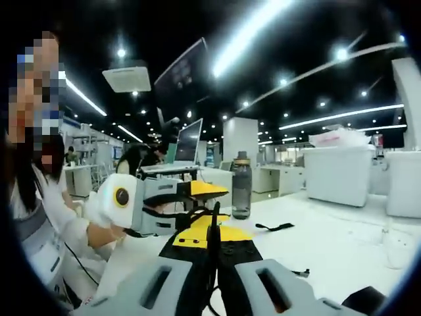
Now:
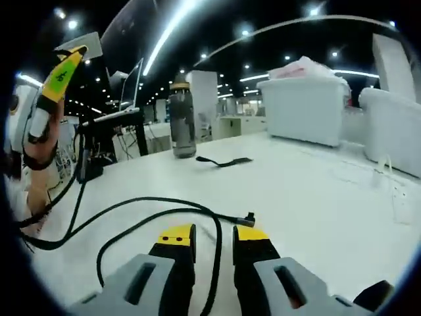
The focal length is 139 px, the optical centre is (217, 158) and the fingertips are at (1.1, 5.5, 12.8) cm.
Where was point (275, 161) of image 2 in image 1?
[310, 227]
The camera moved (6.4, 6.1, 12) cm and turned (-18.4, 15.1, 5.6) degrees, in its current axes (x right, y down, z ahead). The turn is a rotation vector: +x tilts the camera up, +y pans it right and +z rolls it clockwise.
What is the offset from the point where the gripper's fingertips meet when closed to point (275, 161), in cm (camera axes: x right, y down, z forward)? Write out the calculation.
In image 1: (310, 227)
Lens distortion: too large to triangulate
Depth ≈ 33.1 cm
Right of the camera ≈ 14.6 cm
Down from the camera ≈ 0.7 cm
Offset = (right, down, depth) − fingertips = (14.6, 0.7, 33.1) − (1.1, 5.5, 12.8) = (13.5, -4.8, 20.3) cm
Is that point where the fingertips would close? no
